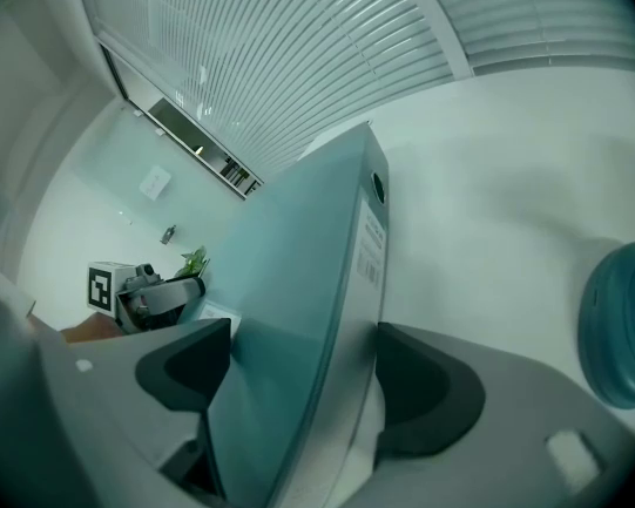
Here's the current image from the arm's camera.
<question>From the camera's point of view, which is nearer: the spot at <396, 115> or the folder at pixel <301, 256>?</question>
<answer>The folder at pixel <301, 256></answer>
<question>Can you tell me which is farther away, the spot at <262, 221> or the spot at <241, 108>?</question>
<answer>The spot at <241, 108></answer>
<question>Determine whether the spot at <250, 257> is located at a distance greater than 8.4 cm from the camera. Return a boolean.</question>
<answer>True</answer>
<question>Could you figure out which of the spot at <163, 127> and the spot at <360, 134> is farther away?</question>
<answer>The spot at <163, 127></answer>
<question>Q: distance between the folder at pixel <301, 256> and the spot at <360, 134>? (Unit: cm) A rough figure will do.</question>
<answer>10 cm</answer>
<question>Guess how far the spot at <412, 109> is from the lens. (Unit: cm) A rough figure will do.</question>
<answer>21 cm</answer>
